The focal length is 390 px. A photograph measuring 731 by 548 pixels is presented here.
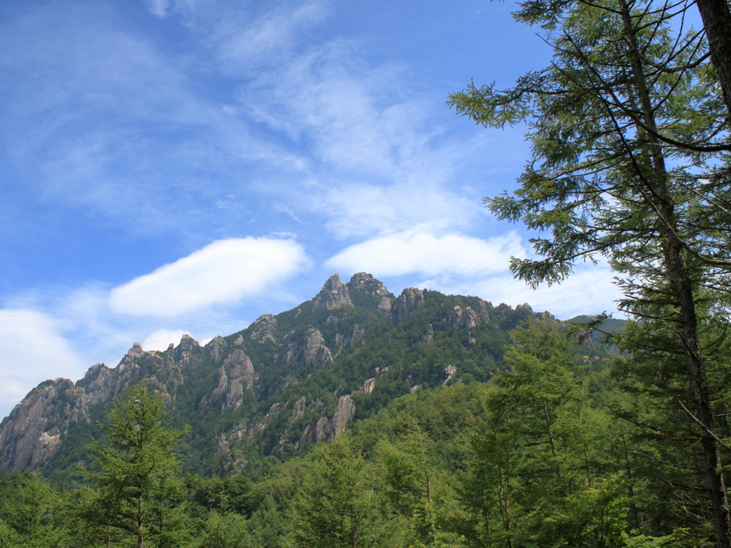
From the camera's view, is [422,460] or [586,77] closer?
[586,77]

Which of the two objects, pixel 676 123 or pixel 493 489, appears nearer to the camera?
pixel 676 123

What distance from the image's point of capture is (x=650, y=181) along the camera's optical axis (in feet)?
17.6

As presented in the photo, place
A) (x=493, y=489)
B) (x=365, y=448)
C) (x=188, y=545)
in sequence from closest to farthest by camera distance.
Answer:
(x=493, y=489) < (x=188, y=545) < (x=365, y=448)

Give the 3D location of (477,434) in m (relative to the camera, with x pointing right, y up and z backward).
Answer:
(2.85, -4.11, -10.04)

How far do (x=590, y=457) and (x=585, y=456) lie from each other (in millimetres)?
1806

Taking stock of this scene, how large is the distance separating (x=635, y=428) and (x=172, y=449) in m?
16.0

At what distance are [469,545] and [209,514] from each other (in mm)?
32860

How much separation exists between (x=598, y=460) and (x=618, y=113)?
14915mm

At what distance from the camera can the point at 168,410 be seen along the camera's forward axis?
12.6 m

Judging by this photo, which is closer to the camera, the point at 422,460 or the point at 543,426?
the point at 543,426

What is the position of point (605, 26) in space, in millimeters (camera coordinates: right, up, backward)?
(3845, 3964, -6336)

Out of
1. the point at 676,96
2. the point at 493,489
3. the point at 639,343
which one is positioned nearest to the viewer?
the point at 639,343

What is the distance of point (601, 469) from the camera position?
12330 millimetres

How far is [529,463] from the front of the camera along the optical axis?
10.1 metres

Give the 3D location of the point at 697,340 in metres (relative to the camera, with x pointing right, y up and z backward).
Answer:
(4.70, -0.95, -5.62)

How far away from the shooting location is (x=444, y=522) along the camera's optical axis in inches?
416

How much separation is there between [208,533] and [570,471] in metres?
24.5

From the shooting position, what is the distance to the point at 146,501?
1241cm

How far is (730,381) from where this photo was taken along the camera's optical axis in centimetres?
680

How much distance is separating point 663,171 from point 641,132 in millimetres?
607

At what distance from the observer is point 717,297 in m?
4.99

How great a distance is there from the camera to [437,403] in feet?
209
